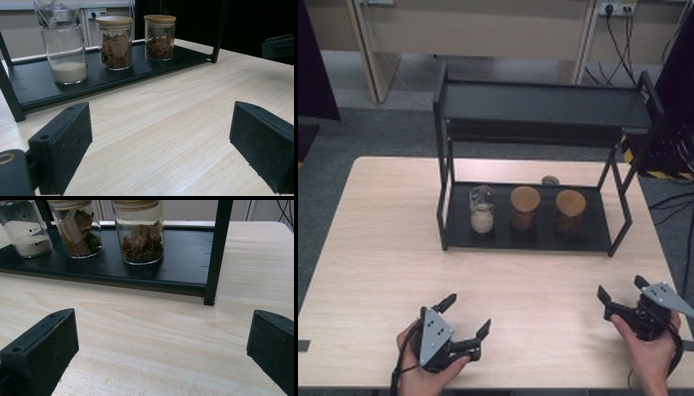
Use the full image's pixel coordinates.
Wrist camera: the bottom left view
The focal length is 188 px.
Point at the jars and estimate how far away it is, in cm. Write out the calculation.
Location: (27, 226)
Edge pixels: (5, 232), (40, 214)
Span in the image = √((40 - 5)² + (232 - 214)²) = 39 px
True span ≈ 5.9 cm
Depth = focal length · true span / span in the image = 188 · 5.9 / 39 = 28.4 cm
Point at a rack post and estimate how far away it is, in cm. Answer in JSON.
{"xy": [218, 251], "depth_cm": 15.9}
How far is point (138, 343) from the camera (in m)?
0.17
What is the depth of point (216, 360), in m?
0.14
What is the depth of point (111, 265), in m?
0.27
